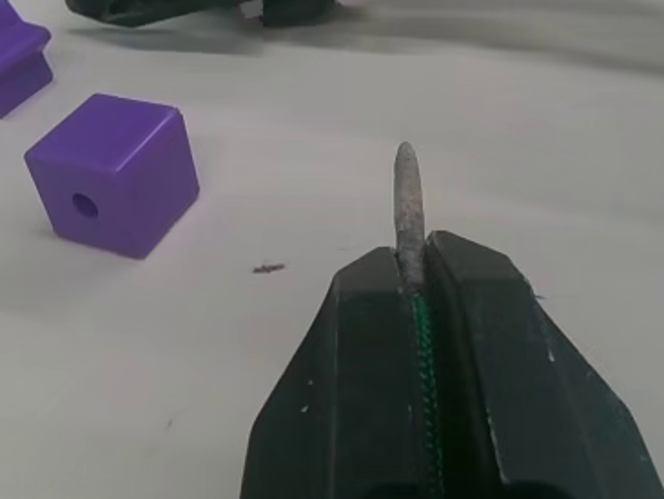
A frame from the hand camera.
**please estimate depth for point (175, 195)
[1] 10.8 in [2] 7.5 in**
2

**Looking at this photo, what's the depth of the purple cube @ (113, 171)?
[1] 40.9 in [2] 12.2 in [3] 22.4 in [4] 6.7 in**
4

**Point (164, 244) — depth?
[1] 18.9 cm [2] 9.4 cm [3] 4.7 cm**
1

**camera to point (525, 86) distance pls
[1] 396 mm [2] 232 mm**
2

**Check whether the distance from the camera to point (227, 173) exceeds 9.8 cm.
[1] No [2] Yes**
2

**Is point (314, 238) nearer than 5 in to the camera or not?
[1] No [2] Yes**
1

